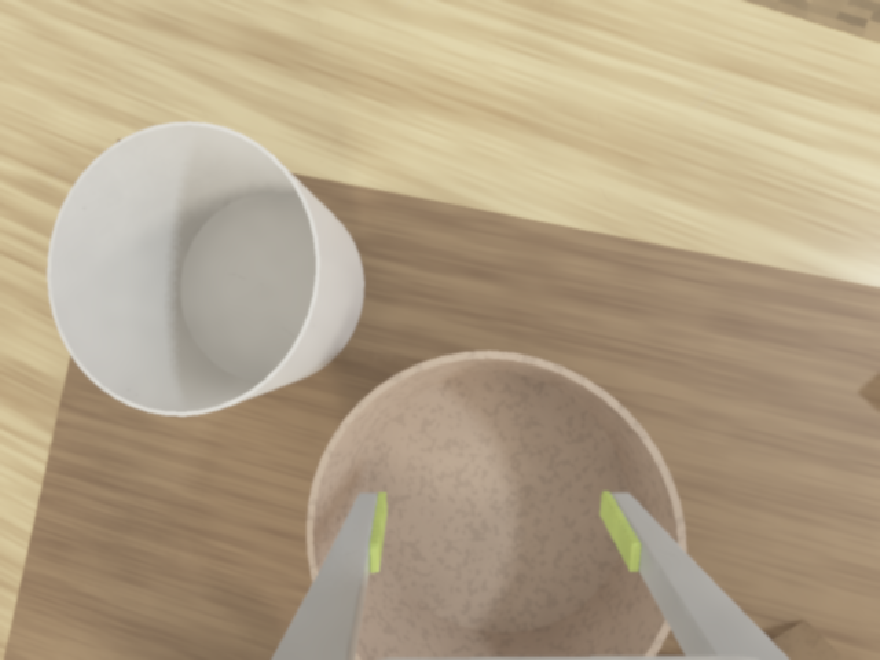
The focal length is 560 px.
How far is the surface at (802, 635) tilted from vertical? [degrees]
0 degrees
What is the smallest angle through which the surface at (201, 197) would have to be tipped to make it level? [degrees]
86 degrees
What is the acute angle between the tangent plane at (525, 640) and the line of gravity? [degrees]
9 degrees
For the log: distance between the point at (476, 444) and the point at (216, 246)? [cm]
16.4 centimeters
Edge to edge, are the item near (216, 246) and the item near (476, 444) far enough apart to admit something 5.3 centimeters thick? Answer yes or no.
No
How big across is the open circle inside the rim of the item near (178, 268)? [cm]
10.6 centimeters
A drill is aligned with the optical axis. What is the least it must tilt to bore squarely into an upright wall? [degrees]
82 degrees
